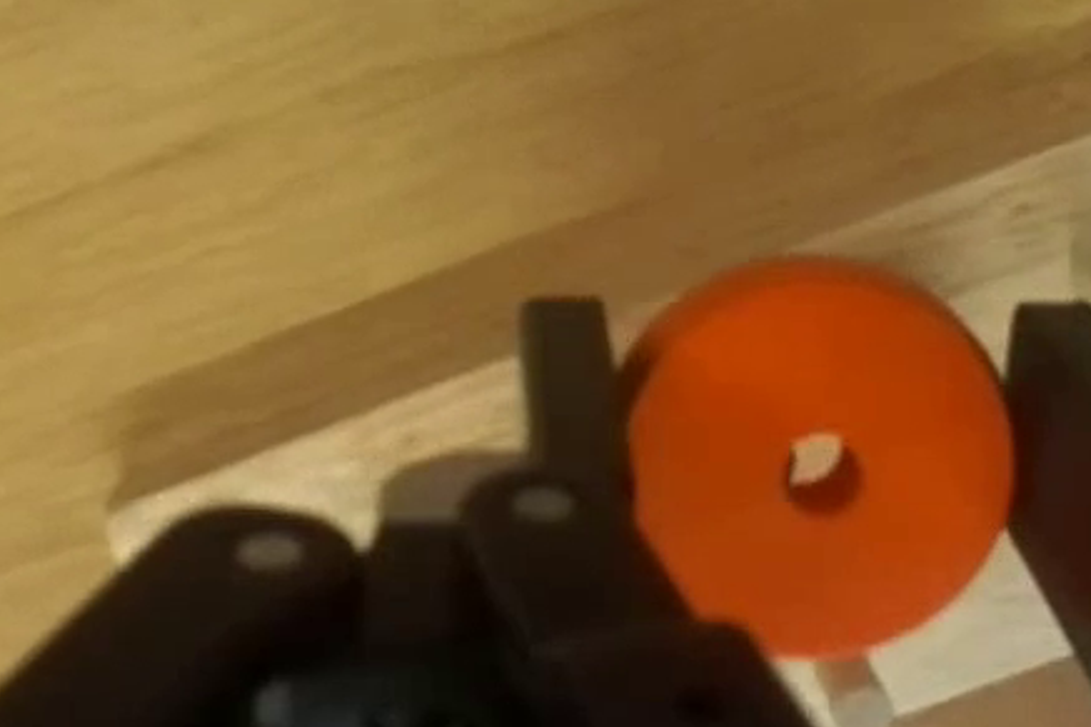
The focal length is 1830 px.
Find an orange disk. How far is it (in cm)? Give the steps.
Position in the image: (820, 535)
Edges: (820, 258), (820, 655)
Size in the image = 655 − 258 = 397 px
Actual size ≈ 3.5 cm
Distance from the camera = focal length × actual size / size in the image = 1830 × 3.5 / 397 = 16.1 cm
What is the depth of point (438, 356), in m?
0.20
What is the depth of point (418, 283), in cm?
20.1
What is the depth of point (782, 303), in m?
0.16
